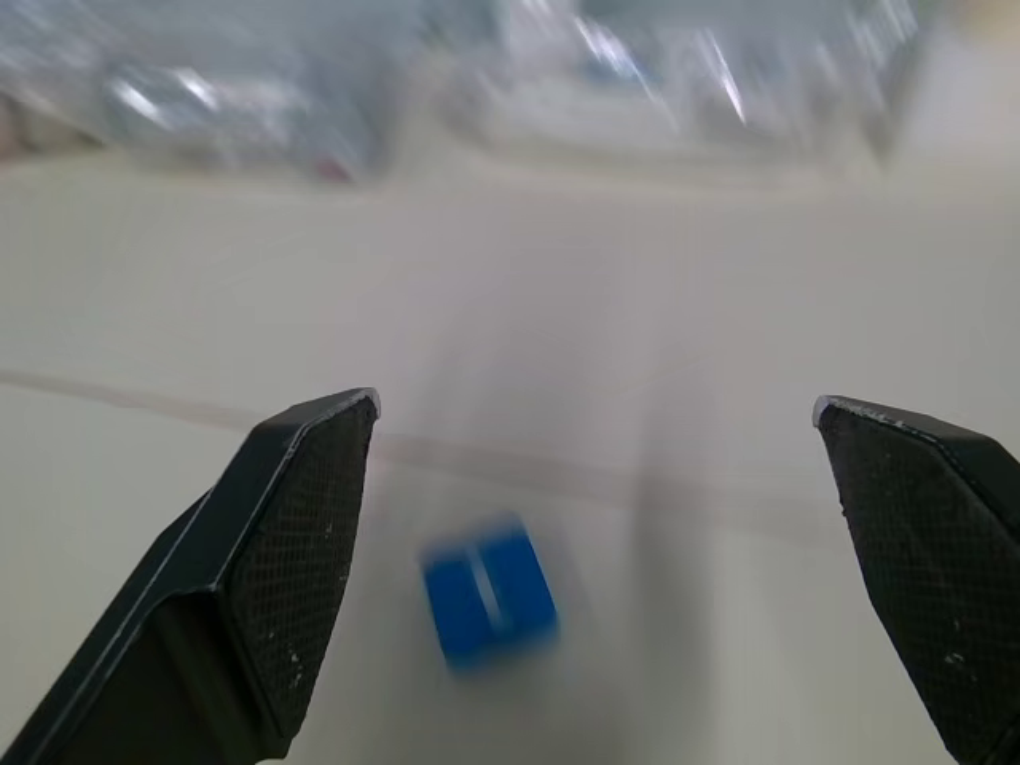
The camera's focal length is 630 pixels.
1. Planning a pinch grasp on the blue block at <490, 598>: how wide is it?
2.7 cm wide.
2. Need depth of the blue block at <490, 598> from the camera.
Close to 14.2 cm.
